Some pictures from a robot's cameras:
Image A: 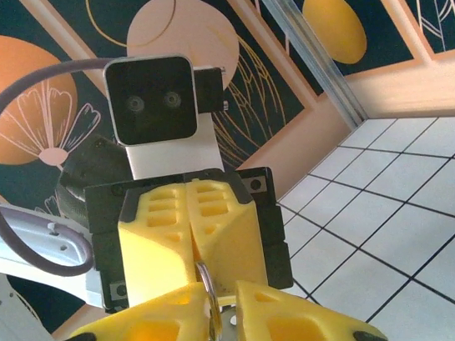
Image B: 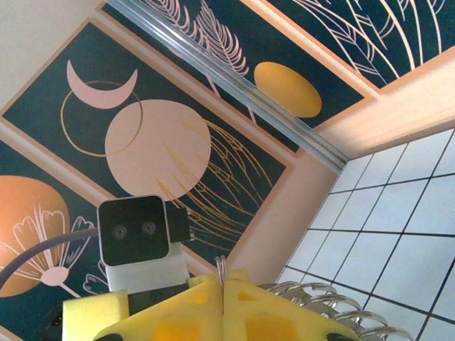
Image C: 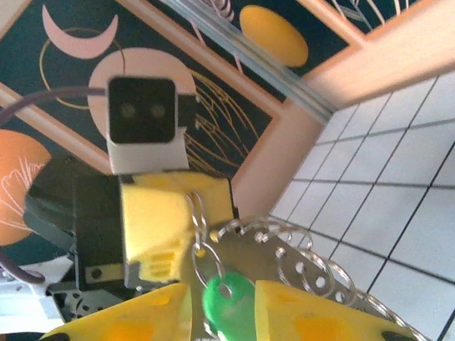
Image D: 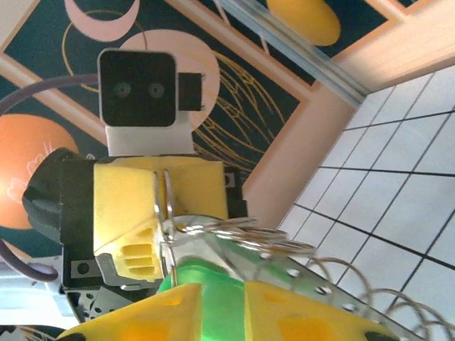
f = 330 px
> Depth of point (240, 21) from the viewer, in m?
0.775
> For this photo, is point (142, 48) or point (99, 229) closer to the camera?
point (99, 229)
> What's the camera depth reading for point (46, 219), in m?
0.237
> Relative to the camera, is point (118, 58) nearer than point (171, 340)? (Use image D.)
no
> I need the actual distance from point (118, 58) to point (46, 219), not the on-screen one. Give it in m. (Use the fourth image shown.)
0.141
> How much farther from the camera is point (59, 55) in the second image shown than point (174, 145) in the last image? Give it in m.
0.588
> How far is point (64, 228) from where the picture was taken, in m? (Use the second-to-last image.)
0.253
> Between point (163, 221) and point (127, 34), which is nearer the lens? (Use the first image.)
point (163, 221)
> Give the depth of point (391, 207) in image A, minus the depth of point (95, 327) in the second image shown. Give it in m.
0.402
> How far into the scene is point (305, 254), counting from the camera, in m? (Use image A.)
0.558
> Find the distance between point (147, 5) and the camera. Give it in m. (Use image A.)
0.711
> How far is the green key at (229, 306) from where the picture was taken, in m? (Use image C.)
0.114
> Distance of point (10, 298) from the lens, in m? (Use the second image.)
0.674
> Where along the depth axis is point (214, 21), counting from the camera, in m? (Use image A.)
0.751
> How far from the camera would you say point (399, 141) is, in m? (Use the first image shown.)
0.642
